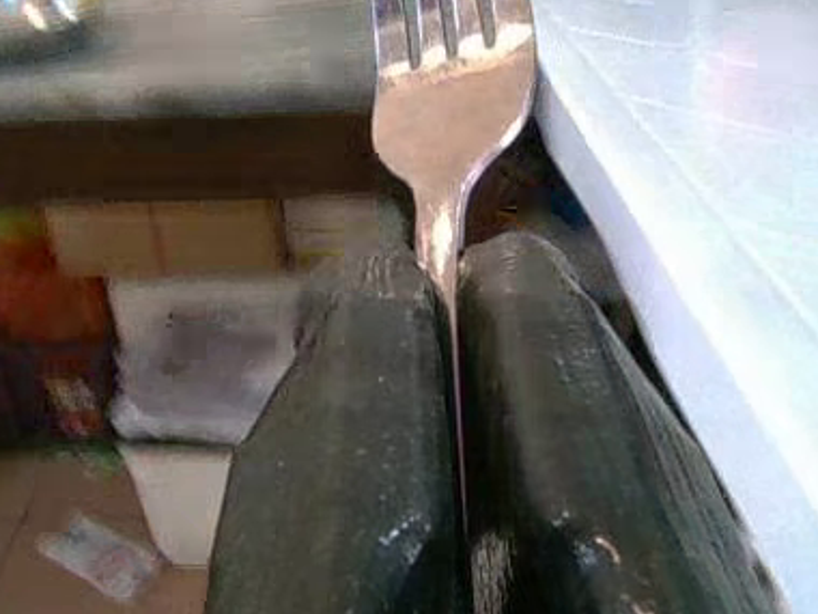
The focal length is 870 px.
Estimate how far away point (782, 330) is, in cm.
27.0
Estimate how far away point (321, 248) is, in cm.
114.9
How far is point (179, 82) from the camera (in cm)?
52.6
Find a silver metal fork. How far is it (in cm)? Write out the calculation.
Position in the image: (457, 61)
Edge pixels: (376, 64), (535, 58)
Span in the image = sqrt((535 - 376)**2 + (64 - 58)**2) = 159 px
Actual span ~ 2.3 cm
Distance = focal length * actual span / span in the image = 870 * 2.3 / 159 = 12.6 cm
